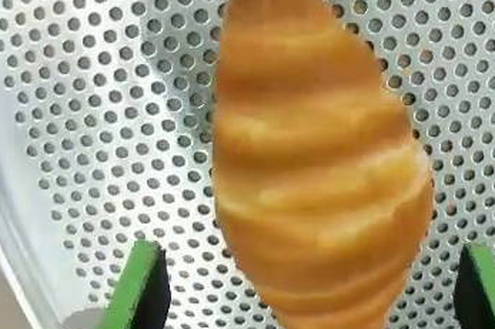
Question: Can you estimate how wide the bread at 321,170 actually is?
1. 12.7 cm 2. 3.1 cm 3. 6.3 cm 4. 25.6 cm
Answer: 3

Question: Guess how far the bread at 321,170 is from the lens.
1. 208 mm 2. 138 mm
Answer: 2

